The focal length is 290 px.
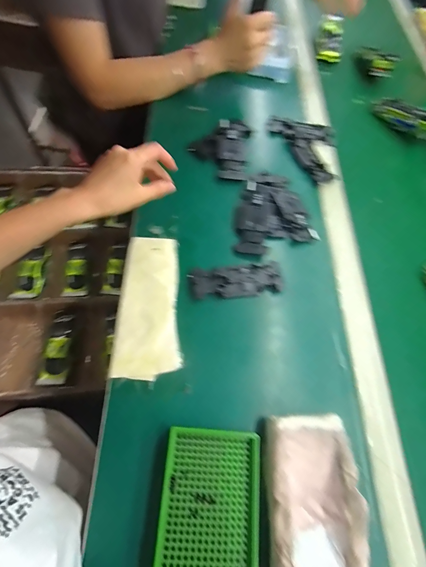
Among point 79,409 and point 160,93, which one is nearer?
point 79,409

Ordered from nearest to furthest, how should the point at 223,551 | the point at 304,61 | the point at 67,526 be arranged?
the point at 67,526 → the point at 223,551 → the point at 304,61

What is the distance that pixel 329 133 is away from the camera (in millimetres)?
557

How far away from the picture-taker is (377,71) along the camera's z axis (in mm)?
658

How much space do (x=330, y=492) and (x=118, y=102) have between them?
2.167 feet

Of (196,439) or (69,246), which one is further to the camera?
(69,246)

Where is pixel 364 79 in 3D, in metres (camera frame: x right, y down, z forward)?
(0.364, -0.491, 0.698)

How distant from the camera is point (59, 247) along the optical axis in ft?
1.85

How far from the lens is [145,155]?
1.108 ft

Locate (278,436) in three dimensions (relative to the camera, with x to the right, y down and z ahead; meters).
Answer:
(0.067, 0.157, 0.298)

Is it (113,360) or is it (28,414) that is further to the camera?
(28,414)

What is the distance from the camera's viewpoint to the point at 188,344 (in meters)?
0.36

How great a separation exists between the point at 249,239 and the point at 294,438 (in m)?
0.26

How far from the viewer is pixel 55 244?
56.4 centimetres

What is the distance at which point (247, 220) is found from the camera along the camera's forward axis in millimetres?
432

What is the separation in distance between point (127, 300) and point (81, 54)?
40.4 cm

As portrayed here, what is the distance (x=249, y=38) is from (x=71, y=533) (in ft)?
2.25

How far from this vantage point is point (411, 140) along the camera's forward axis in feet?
2.00

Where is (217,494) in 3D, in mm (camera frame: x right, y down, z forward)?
(4, 207, 284)

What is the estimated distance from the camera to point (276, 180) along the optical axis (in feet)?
1.56

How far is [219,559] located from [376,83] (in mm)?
930

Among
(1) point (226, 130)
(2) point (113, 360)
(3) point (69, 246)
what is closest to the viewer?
(2) point (113, 360)

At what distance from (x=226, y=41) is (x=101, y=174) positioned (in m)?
0.36
